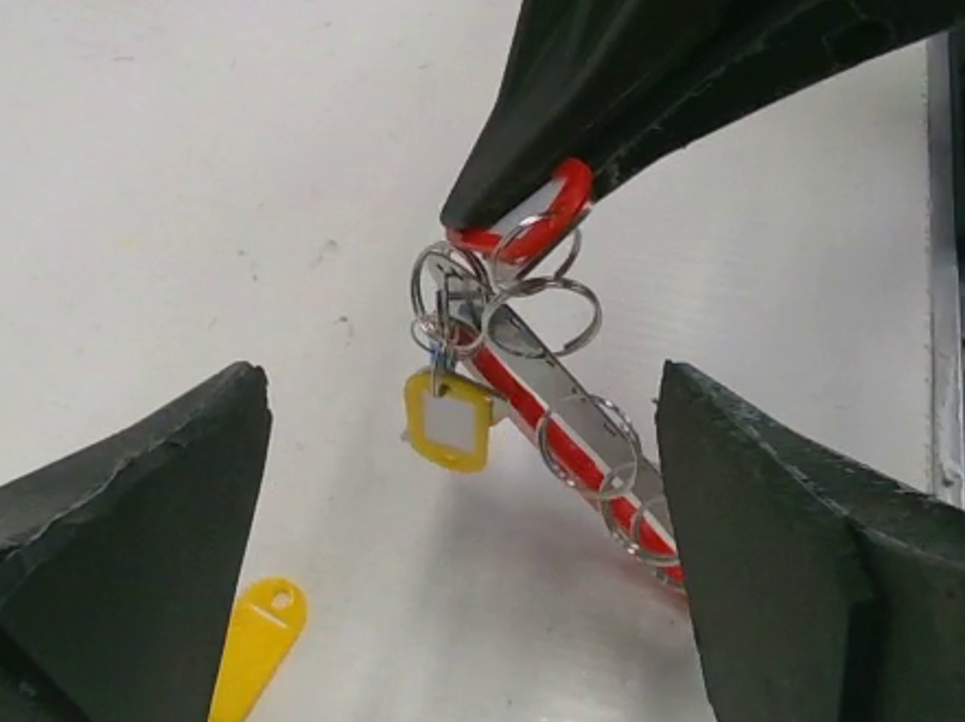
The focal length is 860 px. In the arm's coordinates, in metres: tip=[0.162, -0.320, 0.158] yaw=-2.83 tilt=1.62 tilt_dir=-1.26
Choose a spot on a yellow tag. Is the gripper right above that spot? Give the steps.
Yellow tag: at (447, 427)
Where the gripper would land: (522, 658)
Offset right in the image ≈ -0.010 m
Offset up in the image ≈ 0.019 m
Image right, in the arm's axes = (cos(yaw), sin(yaw)) = (cos(-2.83), sin(-2.83)) = (-0.952, -0.307)
Image up, in the arm's axes = (-sin(yaw), cos(yaw)) = (0.307, -0.952)
Move = offset right × image right + offset up × image up = -0.010 × (-0.952, -0.307) + 0.019 × (0.307, -0.952) = (0.015, -0.015) m
Target = tip + move = (0.162, -0.320) + (0.015, -0.015) = (0.177, -0.335) m
Distance to move = √(0.015² + (-0.015)²) = 0.021 m
Lined up (within 0.02 m)? 0.021 ≥ 0.02, so no
